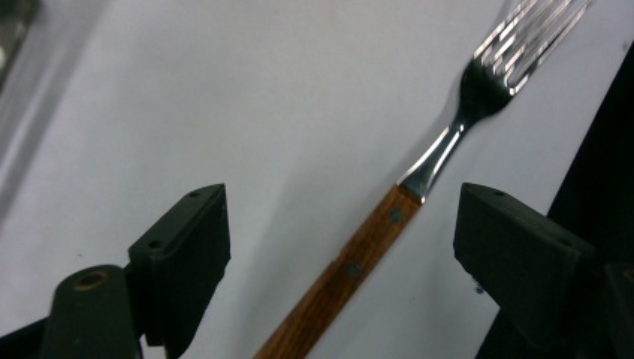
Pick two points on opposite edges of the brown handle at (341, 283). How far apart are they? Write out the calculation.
Actual span ~ 1.5 cm
Edge pixels: (326, 271), (353, 292)
Span in pixels = sqrt((353 - 326)**2 + (292 - 271)**2) = 34 px
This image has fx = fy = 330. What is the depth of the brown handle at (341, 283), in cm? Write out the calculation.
Depth = focal length * actual span / span in pixels = 330 * 1.5 / 34 = 14.6 cm
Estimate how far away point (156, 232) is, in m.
0.071
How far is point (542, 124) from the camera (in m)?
0.138
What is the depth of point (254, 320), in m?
0.139
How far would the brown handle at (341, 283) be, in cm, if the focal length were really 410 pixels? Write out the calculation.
Depth = focal length * actual span / span in pixels = 410 * 1.5 / 34 = 18.1 cm
